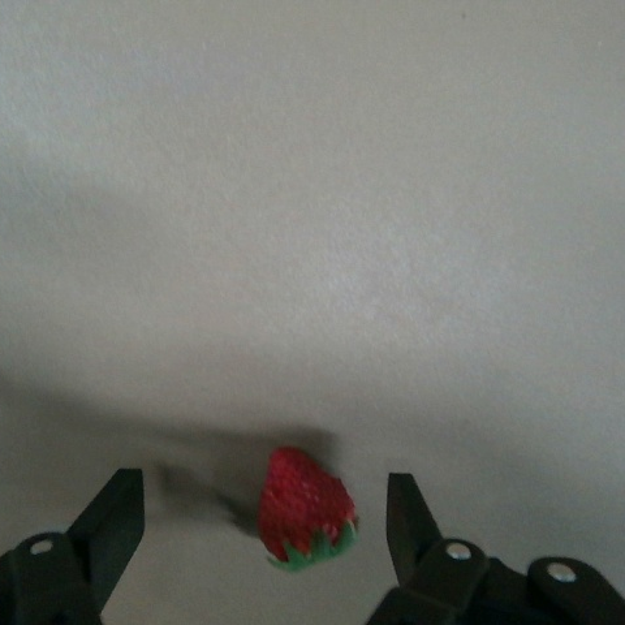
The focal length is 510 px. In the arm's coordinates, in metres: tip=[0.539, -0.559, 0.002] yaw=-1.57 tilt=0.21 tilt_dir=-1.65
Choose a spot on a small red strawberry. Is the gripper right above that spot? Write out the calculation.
Small red strawberry: at (306, 513)
Spot straight below the gripper: (265, 508)
Offset right in the image ≈ 0.008 m
Offset up in the image ≈ 0.008 m
Image right, in the arm's axes = (cos(yaw), sin(yaw)) = (cos(-1.57), sin(-1.57)) = (0.001, -1.000)
Image up, in the arm's axes = (-sin(yaw), cos(yaw)) = (1.000, 0.001)
Move = offset right × image right + offset up × image up = 0.008 × (0.001, -1.000) + 0.008 × (1.000, 0.001) = (0.008, -0.008) m
Target = tip + move = (0.539, -0.559) + (0.008, -0.008) = (0.547, -0.567) m
Distance to move = √(0.008² + (-0.008)²) = 0.011 m
Lined up (within 0.02 m)? 0.011 < 0.02, so yes
